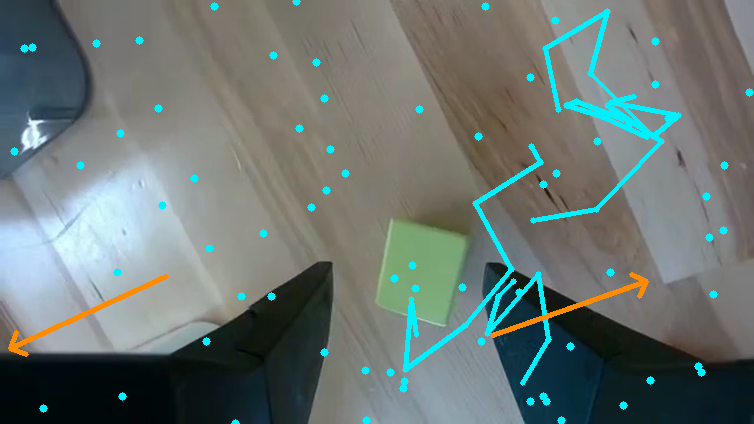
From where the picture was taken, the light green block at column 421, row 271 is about 0.141 m away.
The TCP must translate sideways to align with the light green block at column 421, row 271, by 0.005 m right.
